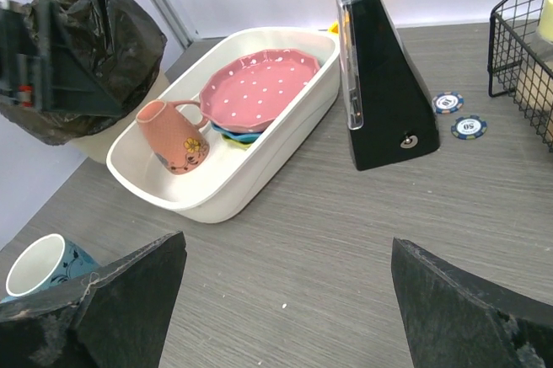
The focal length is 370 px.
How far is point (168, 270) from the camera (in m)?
0.131
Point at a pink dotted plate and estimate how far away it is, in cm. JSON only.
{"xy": [250, 90], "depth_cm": 58.0}
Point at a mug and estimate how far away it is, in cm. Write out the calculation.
Position in the image: (179, 143)
Edge pixels: (160, 99), (196, 167)
Apparent size = √((196 - 160)² + (167 - 99)²) = 77 px
True size ≈ 11.5 cm
Depth = focal length × true size / apparent size = 370 × 11.5 / 77 = 55.3 cm
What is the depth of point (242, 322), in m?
0.401
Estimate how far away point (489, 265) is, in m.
0.342
